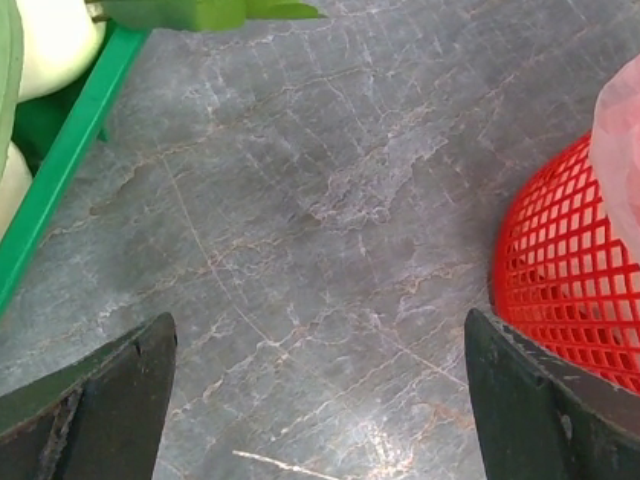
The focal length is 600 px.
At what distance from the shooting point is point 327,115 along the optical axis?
1.127 feet

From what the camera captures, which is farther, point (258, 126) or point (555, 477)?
point (258, 126)

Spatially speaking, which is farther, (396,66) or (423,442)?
(396,66)

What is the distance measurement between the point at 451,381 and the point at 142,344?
247mm

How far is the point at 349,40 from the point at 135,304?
0.194m

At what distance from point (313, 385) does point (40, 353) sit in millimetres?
136

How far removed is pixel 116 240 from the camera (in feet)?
0.996

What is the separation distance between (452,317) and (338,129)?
126 mm

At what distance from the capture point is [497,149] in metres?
0.368

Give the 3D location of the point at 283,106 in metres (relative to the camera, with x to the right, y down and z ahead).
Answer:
(-0.021, -0.075, 0.338)

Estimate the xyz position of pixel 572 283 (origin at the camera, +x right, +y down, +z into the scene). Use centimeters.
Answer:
(11.2, 1.9, 26.3)

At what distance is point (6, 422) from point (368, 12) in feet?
1.085

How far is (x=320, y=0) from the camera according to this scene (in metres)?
0.354

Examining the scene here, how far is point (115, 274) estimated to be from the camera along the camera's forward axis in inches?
11.83

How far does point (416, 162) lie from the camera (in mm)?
353

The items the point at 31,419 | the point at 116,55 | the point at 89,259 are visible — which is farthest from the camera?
the point at 89,259

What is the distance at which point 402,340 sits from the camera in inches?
13.10

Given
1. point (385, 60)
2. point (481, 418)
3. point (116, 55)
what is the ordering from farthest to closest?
point (385, 60), point (116, 55), point (481, 418)

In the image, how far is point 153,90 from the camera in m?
0.321

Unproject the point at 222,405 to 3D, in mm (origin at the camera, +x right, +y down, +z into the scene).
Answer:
(-50, 84, 303)

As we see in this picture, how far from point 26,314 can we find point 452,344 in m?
0.224

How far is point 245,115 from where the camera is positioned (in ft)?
1.087

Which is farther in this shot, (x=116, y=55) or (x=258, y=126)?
(x=258, y=126)
